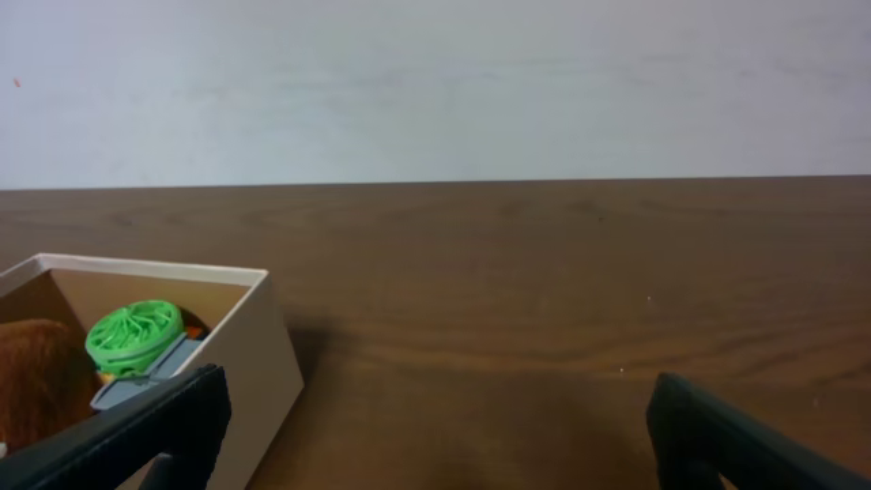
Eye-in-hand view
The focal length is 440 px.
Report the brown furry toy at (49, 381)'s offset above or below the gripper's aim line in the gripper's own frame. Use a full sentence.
The up/down offset of the brown furry toy at (49, 381) from the tool axis, in gripper coordinates, is 10.0 cm down.
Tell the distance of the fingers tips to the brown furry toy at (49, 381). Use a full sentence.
The separation between the fingertips and the brown furry toy at (49, 381) measures 26.1 cm.
